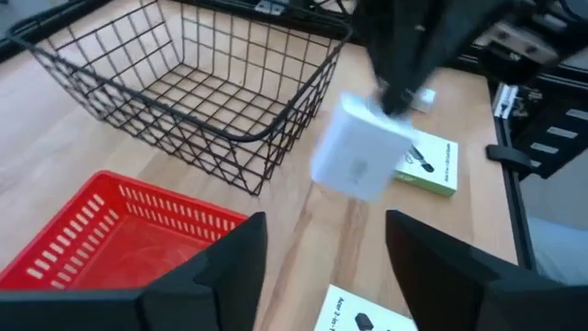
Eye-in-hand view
Input: Suppose the left side of the image were blacked out. Would the part of the red basket at (130, 228) be hidden?
a) yes
b) no
Output: a) yes
Input: Suppose the image is mirrored across its horizontal midline. Is the red basket at (130, 228) then right or left of centre?
a) right
b) left
Output: b) left
Input: If the camera pans left, will the box at (427, 169) drift toward the middle of the frame?
a) yes
b) no
Output: b) no
